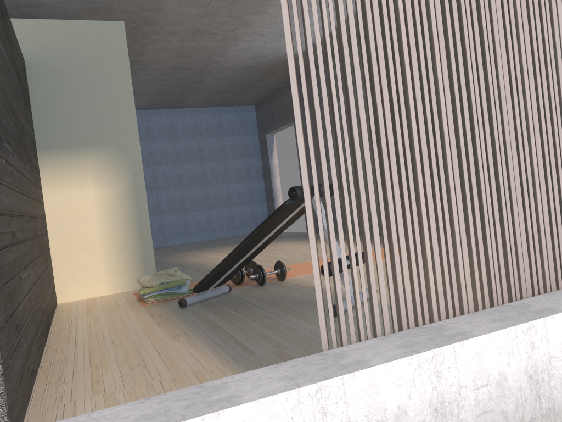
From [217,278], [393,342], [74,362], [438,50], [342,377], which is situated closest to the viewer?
[342,377]

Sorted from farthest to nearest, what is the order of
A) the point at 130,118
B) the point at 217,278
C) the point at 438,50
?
1. the point at 130,118
2. the point at 217,278
3. the point at 438,50

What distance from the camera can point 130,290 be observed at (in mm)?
4542

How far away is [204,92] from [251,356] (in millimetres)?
7362

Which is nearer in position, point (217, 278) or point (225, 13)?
point (217, 278)

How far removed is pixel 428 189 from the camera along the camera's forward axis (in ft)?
4.93

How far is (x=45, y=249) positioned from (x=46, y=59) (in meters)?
1.73

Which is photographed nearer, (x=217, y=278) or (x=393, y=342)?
(x=393, y=342)

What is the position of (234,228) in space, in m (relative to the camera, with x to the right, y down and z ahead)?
(-0.99, 0.38, 10.41)

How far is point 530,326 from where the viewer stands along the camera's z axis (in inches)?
53.9

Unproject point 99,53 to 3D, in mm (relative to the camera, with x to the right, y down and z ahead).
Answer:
(-1672, -1455, 4487)

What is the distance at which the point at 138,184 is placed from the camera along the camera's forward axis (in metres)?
4.59

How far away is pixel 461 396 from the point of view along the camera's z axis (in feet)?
4.17

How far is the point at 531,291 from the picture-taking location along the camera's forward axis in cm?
165

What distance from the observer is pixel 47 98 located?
431 cm

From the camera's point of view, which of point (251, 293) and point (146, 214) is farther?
point (146, 214)

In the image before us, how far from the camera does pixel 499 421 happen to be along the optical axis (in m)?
1.32

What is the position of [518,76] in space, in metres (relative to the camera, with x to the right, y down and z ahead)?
(0.81, -0.46, 1.66)

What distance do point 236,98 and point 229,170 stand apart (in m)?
1.54

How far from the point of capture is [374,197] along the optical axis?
4.67 ft

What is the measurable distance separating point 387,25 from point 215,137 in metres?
9.06

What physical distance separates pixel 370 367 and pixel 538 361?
1.84 feet

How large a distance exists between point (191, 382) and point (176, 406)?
928 millimetres
